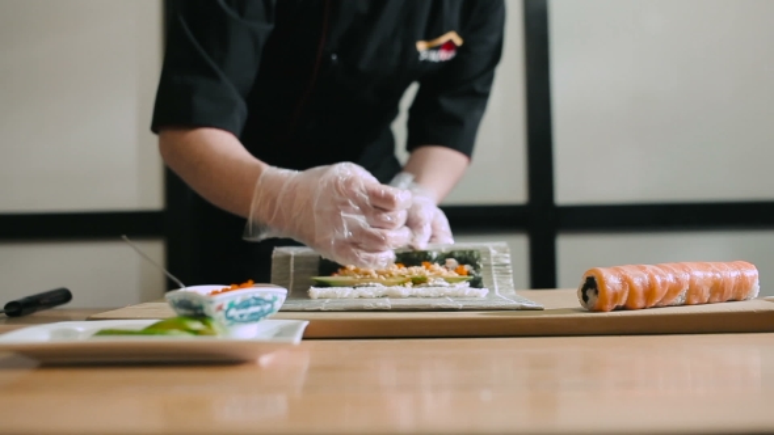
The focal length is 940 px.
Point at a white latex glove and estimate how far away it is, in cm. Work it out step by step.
Position in the image: (332, 212)
Opposite edges: (253, 198), (409, 231)
Apparent size = sqrt((409 - 253)^2 + (231 - 198)^2) = 159 px
Real size: about 19.7 cm
Distance = focal length * real size / apparent size = 940 * 19.7 / 159 = 116.5 cm
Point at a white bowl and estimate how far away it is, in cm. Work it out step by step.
Position in the image: (230, 305)
Opposite edges: (167, 302), (280, 307)
Apparent size = sqrt((280 - 167)^2 + (307 - 302)^2) = 113 px
Real size: about 9.2 cm
Distance = focal length * real size / apparent size = 940 * 9.2 / 113 = 76.5 cm
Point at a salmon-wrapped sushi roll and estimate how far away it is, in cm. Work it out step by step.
Position in the image: (667, 284)
Opposite edges: (577, 290), (757, 279)
Apparent size = sqrt((757 - 577)^2 + (290 - 279)^2) = 180 px
Real size: about 18.6 cm
Distance = focal length * real size / apparent size = 940 * 18.6 / 180 = 97.1 cm
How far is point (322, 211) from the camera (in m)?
1.16
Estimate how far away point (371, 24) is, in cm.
136.9
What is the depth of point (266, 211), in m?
1.19
